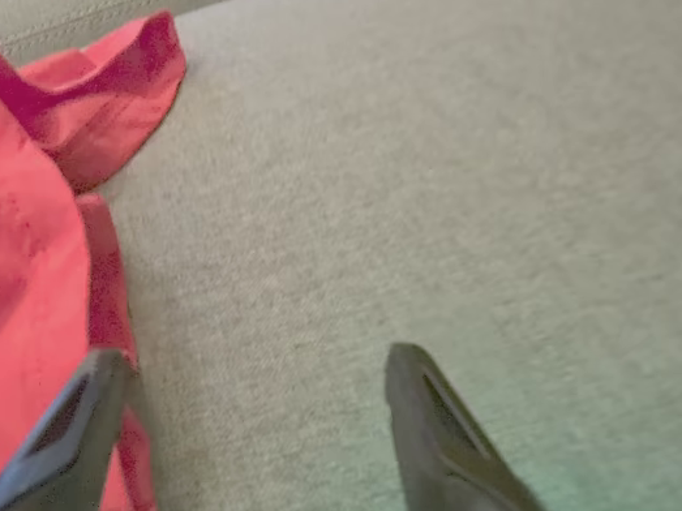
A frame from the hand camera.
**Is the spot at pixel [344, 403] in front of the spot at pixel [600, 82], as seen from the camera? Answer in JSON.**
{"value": true}

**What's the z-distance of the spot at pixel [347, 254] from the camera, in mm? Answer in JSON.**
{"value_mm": 157}

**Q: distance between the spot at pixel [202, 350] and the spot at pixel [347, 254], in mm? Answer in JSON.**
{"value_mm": 42}

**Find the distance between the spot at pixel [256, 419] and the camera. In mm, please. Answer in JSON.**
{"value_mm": 126}

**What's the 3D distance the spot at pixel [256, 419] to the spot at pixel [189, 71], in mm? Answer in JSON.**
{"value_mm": 161}

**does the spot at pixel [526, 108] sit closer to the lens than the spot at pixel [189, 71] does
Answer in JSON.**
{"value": true}

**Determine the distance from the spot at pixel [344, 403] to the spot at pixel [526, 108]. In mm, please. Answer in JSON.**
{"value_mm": 109}

